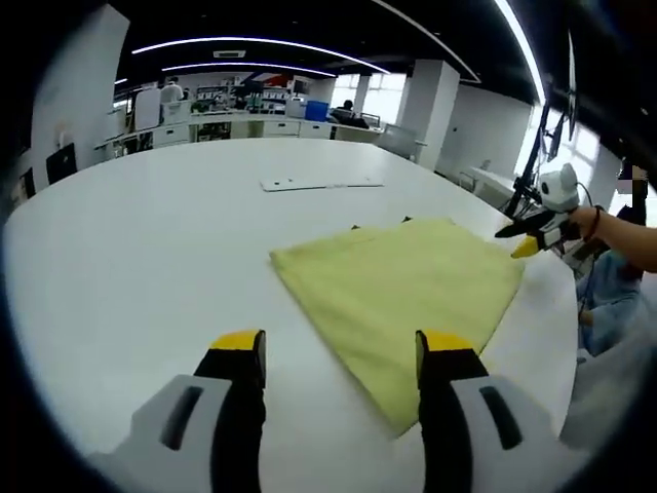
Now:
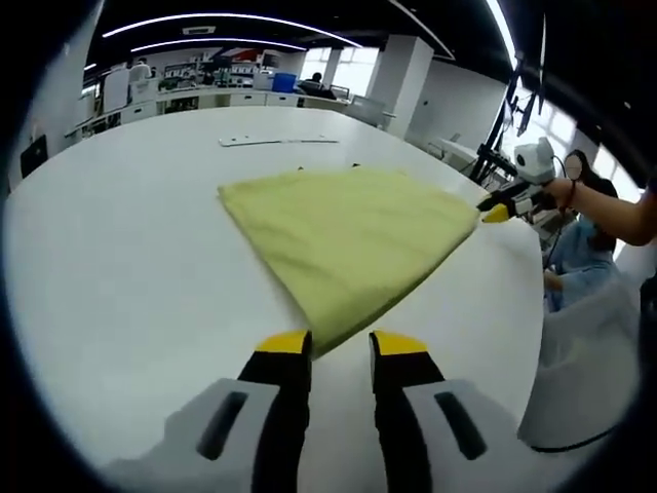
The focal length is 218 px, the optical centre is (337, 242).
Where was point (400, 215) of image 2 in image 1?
[456, 280]
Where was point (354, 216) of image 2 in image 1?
[415, 287]
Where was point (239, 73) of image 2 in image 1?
[271, 98]
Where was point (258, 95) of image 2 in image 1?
[291, 123]
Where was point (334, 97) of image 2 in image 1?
[366, 125]
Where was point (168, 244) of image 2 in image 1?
[221, 323]
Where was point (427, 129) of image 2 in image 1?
[458, 158]
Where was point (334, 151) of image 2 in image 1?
[381, 198]
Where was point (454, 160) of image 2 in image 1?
[486, 191]
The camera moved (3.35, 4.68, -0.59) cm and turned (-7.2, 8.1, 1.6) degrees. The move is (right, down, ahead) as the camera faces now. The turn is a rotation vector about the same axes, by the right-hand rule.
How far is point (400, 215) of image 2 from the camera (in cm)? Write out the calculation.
Same point in image 1: (456, 280)
Lens distortion: too large to triangulate
Depth by eye ≈ 26.9 cm
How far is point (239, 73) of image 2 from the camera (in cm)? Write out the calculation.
Same point in image 1: (271, 98)
Lens distortion: too large to triangulate
Depth by eye ≈ 388.0 cm
